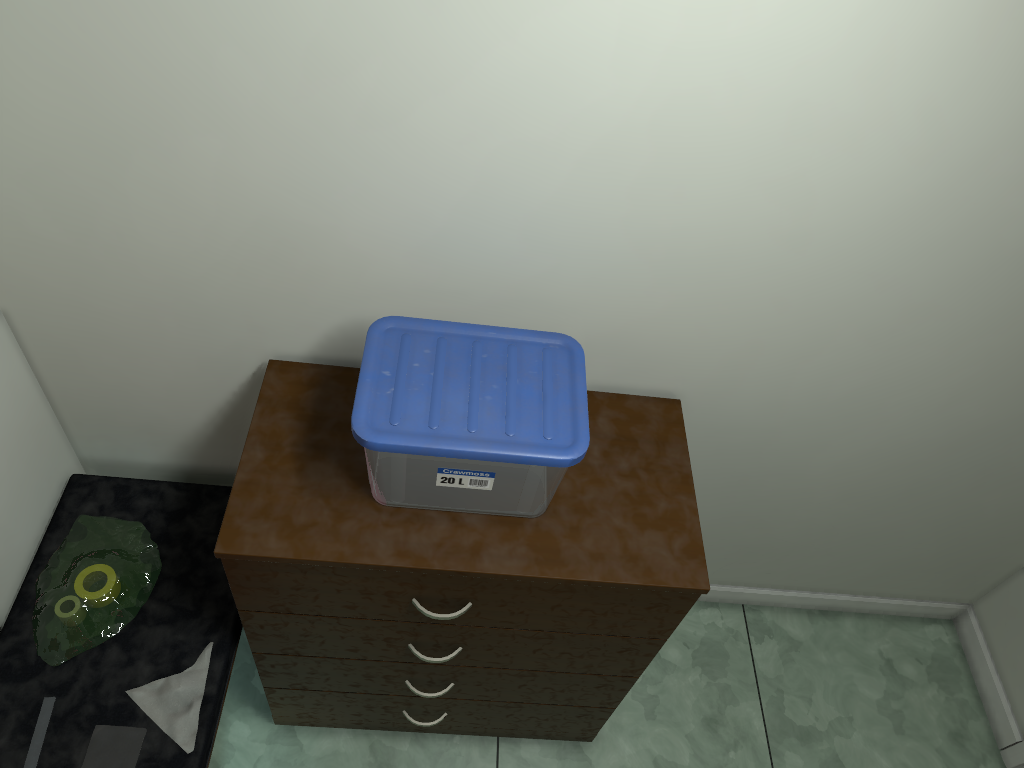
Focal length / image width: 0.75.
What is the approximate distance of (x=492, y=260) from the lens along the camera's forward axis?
1.458m

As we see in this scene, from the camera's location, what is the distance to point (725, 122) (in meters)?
1.231

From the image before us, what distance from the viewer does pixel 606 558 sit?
1457 mm

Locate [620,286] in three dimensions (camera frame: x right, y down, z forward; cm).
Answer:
(21.0, -18.8, 150.4)

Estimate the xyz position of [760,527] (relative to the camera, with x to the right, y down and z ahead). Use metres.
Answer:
(0.704, 0.407, 2.206)

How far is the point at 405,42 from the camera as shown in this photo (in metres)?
1.139

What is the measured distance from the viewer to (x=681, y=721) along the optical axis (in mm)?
2297

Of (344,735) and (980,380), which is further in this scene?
(344,735)

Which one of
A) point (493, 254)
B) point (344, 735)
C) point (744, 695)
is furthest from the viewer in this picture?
point (744, 695)

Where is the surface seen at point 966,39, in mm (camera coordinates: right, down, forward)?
(655, -497, 1123)

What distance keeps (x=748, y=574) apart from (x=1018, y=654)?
2.705 ft

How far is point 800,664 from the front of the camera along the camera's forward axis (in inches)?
96.84

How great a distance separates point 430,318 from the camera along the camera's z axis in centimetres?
157.9

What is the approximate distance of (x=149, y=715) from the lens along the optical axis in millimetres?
1603

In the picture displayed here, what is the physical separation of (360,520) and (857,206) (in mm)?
1046

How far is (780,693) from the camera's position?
2.391 meters

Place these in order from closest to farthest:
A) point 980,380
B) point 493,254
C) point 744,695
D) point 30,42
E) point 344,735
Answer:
point 30,42 → point 493,254 → point 980,380 → point 344,735 → point 744,695

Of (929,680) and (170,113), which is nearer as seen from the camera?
(170,113)

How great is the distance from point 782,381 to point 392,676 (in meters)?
1.125

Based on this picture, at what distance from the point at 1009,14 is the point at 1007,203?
358 millimetres

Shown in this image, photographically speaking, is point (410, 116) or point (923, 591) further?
point (923, 591)

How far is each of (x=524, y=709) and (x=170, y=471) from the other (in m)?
1.107

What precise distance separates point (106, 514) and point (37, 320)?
1.706 feet
